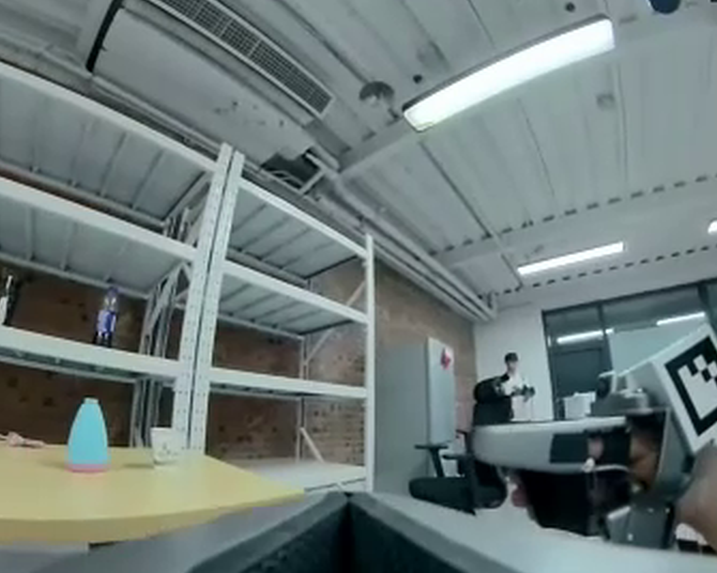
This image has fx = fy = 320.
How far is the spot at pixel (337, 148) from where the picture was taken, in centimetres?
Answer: Depth: 250.8 centimetres.
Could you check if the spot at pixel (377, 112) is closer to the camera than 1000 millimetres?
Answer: No.
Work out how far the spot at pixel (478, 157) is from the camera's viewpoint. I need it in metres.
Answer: About 2.548 metres.
